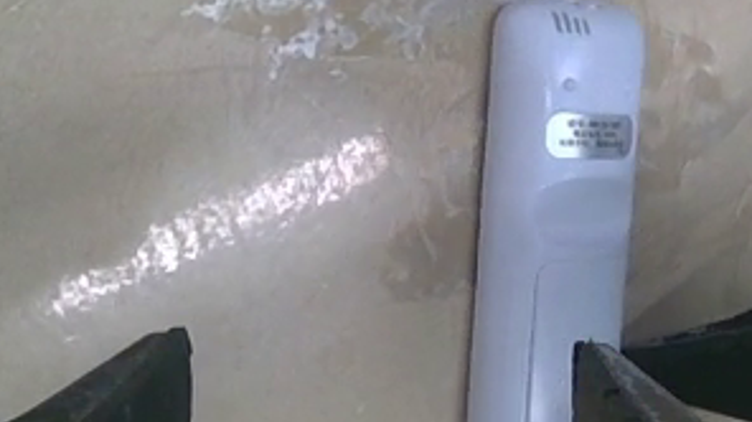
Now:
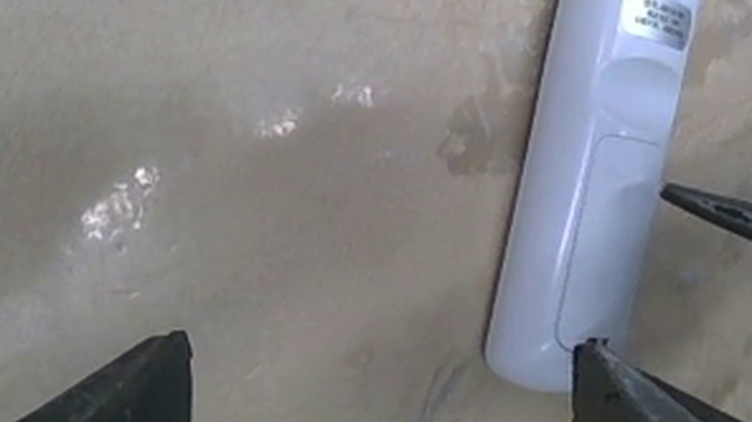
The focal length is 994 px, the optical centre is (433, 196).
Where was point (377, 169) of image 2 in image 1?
[313, 301]
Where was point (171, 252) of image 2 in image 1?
hidden
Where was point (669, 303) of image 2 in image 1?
hidden
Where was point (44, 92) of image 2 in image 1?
out of view
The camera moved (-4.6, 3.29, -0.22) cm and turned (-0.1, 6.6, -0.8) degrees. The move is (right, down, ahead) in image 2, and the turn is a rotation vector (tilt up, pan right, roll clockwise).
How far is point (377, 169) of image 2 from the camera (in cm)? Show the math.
Match in image 1: (313, 301)
Lens distortion: small
Corrected for the turn = (313, 301) rotated by (0.1, -6.6, 0.8) degrees = (193, 299)
Shift in x = 193 - 377 = -184 px
Pixels from centre = 193 - 433 = -240 px
Depth = (focal length * move right - pixels from centre * move ahead) / shift = (994 * (-4.6) - (-240) * (-0.22)) / (-184) = (-4572.4 - 52.8) / (-184) = -4625.2 / (-184) = 25.1 cm
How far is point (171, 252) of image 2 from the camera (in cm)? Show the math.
Match in image 1: hidden, so can't triangulate
Estimated depth ≈ 22.6 cm
